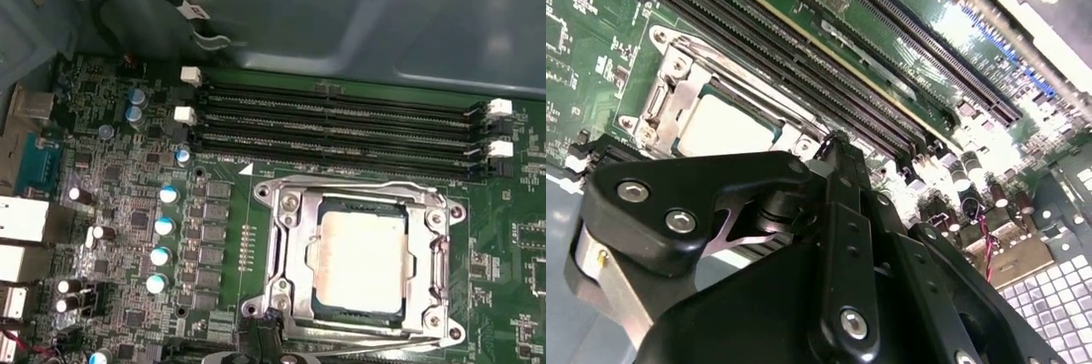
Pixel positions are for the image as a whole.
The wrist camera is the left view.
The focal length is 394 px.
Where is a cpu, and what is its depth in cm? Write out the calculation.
Location: (359, 260)
Edge pixels: (306, 256), (405, 265)
Apparent size = √((405 − 306)² + (265 − 256)²) = 99 px
Actual size ≈ 4.5 cm
Depth = focal length × actual size ÷ apparent size = 394 × 4.5 ÷ 99 = 17.9 cm
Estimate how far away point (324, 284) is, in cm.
17.9
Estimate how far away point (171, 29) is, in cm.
17.9
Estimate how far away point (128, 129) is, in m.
0.201
